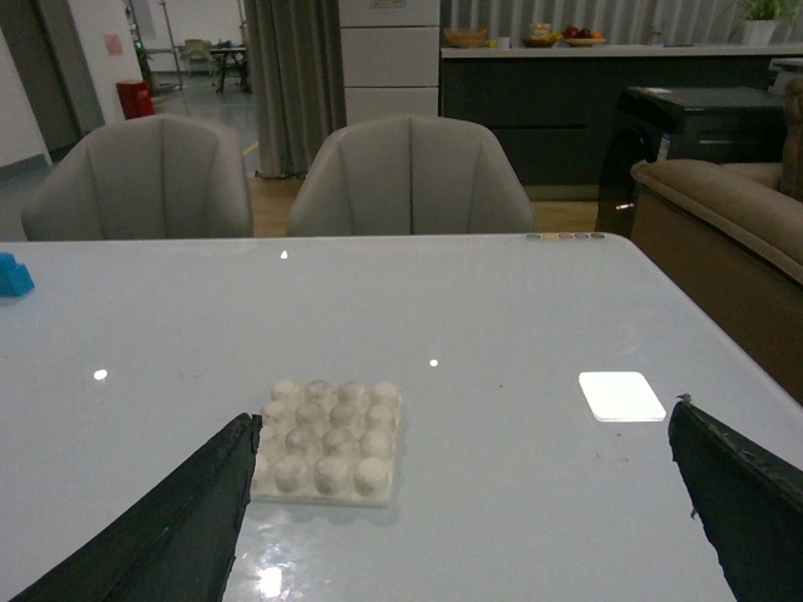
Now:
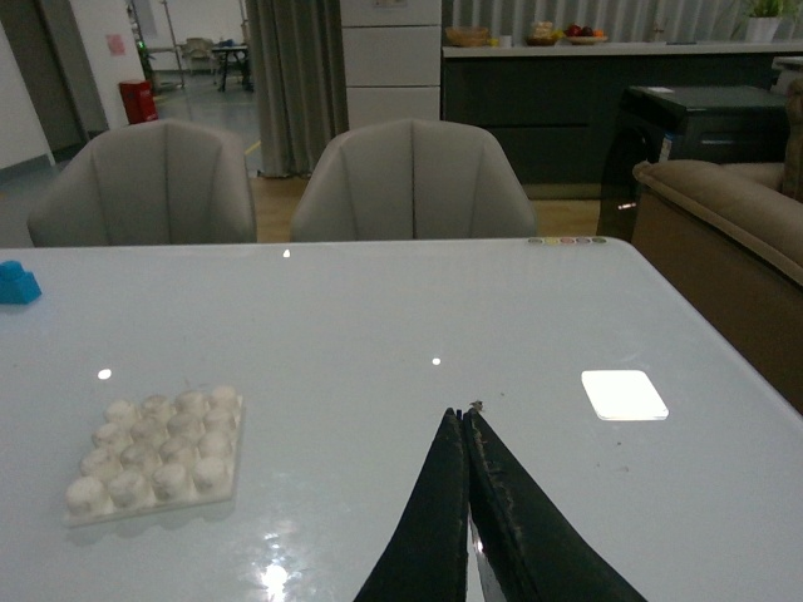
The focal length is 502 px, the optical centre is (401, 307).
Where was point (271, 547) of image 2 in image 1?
[265, 537]
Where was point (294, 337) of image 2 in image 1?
[290, 330]
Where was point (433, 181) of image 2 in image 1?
[431, 176]
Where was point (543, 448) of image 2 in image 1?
[543, 439]
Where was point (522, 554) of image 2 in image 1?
on the gripper
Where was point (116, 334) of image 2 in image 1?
[109, 326]
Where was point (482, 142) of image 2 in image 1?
[480, 138]
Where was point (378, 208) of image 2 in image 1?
[375, 204]
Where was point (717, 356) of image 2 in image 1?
[717, 350]
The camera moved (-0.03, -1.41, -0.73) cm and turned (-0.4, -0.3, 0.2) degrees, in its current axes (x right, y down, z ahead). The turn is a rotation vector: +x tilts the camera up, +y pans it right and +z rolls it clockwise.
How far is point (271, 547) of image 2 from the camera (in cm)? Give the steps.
Same point in image 1: (265, 537)
Lens distortion: small
Corrected for the turn = (265, 537) rotated by (0.4, 0.3, -0.2) degrees = (269, 533)
Parallax in y = 533 - 547 = -14 px
Pixels from centre = 533 - 307 = 226 px
Depth = (focal length * move down - pixels from centre * move ahead) / parallax = (502 * (-1.41) - 226 * (-0.73)) / (-14) = (-707.82 - (-164.98)) / (-14) = -542.84 / (-14) = 38.8 cm
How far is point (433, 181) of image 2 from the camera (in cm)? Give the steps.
Same point in image 1: (431, 176)
Lens distortion: small
Corrected for the turn = (431, 176) rotated by (0.4, 0.3, -0.2) degrees = (433, 172)
Parallax in y = 172 - 181 = -9 px, too small to triangulate
Depth by eye: about 94.5 cm
